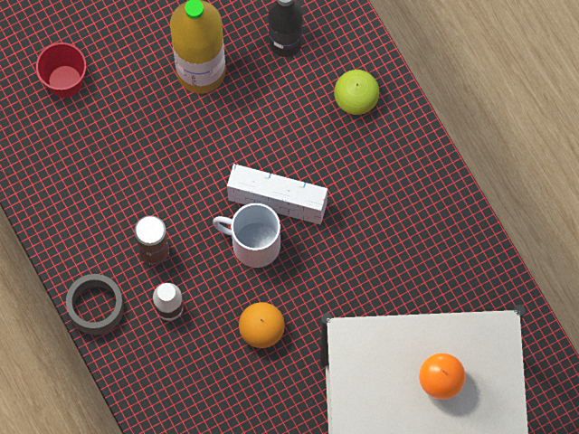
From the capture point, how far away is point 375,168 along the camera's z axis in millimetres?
4571

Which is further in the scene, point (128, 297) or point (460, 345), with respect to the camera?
point (128, 297)

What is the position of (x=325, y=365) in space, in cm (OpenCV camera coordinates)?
(6.1, 25.5, 446.0)

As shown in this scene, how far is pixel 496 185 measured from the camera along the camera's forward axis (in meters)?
5.39

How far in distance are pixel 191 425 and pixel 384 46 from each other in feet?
2.51

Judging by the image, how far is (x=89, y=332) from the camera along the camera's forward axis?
4.47 meters

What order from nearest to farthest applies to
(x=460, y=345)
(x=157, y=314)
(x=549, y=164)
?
(x=460, y=345)
(x=157, y=314)
(x=549, y=164)

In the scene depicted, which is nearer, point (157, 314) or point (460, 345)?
point (460, 345)

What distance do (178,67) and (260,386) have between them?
0.57 metres

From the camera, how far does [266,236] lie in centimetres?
453.2

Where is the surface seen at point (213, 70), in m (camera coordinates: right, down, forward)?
(-0.131, -0.255, 4.519)

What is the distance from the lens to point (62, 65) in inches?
181.88

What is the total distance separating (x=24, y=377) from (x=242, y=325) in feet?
3.19

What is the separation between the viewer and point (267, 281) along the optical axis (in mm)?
4514

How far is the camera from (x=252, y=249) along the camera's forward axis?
4411 millimetres

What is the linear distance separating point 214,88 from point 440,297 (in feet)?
1.80

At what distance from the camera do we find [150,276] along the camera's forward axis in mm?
4517

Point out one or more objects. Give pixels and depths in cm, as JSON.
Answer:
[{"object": "box", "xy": [278, 193], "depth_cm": 446.6}]
